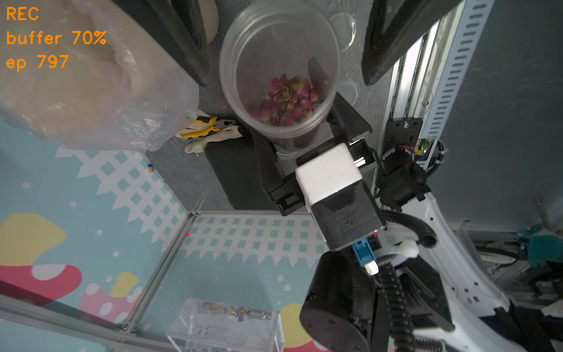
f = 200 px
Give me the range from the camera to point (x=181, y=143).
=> Approximately 589 mm.
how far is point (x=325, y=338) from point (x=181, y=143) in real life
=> Approximately 590 mm.
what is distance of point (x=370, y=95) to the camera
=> Approximately 418 mm.
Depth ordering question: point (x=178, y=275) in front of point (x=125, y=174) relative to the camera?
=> No.
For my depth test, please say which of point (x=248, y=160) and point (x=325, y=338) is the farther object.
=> Point (x=248, y=160).
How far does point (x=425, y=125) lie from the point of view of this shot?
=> Approximately 442 mm.
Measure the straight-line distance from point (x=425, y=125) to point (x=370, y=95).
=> Approximately 146 mm.
